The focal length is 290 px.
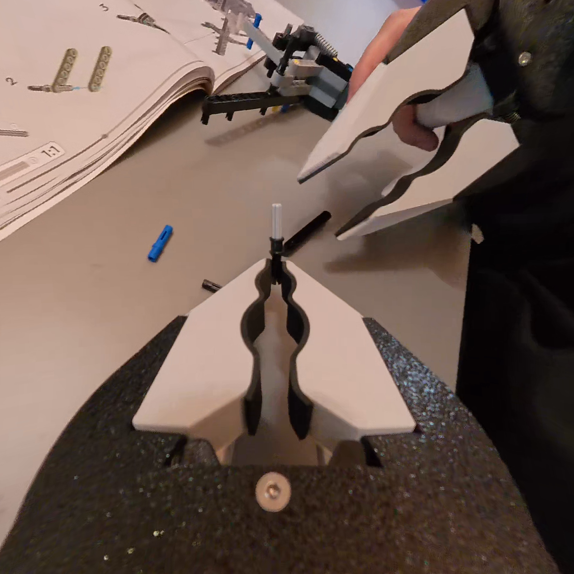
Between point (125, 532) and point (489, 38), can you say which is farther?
point (489, 38)

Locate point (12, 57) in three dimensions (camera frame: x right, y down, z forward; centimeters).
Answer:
(-16.2, -13.5, 16.6)

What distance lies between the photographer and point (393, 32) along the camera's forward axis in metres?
0.171

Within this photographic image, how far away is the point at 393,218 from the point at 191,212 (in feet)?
0.401

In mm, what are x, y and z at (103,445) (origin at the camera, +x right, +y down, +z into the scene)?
(-38, 33, 58)

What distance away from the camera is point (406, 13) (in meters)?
0.170

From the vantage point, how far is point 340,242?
227 mm

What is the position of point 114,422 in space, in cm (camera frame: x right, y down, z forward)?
(-3.9, 3.0, 6.3)

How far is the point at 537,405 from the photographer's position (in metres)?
0.178

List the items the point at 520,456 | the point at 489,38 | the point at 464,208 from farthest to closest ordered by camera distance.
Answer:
1. the point at 464,208
2. the point at 520,456
3. the point at 489,38

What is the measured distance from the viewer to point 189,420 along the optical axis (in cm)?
6.4

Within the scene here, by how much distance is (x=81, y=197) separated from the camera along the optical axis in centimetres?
15.9

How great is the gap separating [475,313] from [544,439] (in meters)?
0.115

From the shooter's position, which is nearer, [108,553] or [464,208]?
[108,553]

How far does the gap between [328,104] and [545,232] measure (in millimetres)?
228

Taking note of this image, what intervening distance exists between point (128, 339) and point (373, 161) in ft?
0.872

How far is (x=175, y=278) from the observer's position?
163 mm

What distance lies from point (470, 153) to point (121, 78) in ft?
0.689

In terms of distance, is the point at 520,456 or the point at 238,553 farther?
the point at 520,456

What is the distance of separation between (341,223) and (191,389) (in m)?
0.195

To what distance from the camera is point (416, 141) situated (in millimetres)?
211

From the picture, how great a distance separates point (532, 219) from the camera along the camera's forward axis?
27.4 centimetres

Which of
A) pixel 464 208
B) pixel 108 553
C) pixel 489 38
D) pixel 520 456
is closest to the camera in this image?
pixel 108 553
